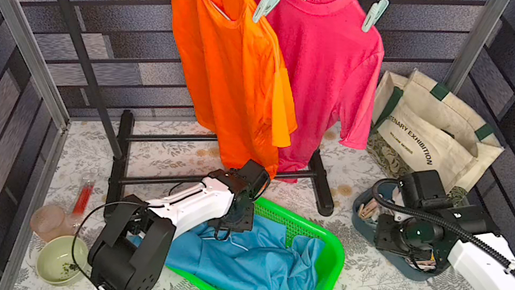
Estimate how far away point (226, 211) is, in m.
0.699
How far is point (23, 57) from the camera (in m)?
1.056
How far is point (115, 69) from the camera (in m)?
1.131
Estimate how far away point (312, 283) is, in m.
0.859
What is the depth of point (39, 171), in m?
1.160
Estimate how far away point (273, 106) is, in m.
0.677
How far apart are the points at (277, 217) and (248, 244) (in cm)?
9.7
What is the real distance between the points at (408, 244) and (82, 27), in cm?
92.8
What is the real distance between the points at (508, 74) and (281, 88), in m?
0.656
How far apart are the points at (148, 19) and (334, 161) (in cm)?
65.2
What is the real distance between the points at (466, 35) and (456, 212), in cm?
70.3
